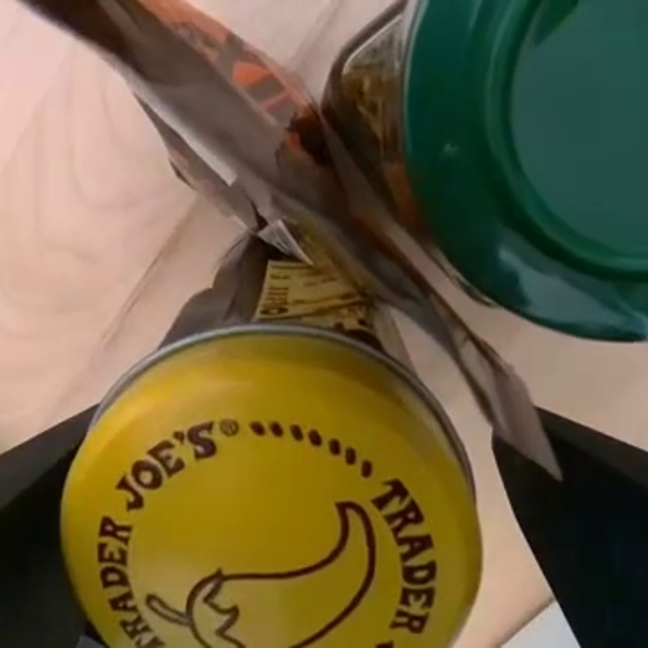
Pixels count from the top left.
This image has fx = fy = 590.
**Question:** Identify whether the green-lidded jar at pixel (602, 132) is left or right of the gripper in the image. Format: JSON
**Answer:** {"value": "right"}

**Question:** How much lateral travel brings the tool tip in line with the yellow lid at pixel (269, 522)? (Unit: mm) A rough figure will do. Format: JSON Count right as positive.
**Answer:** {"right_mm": -9}

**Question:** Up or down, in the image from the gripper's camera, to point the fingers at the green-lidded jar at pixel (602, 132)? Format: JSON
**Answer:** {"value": "up"}

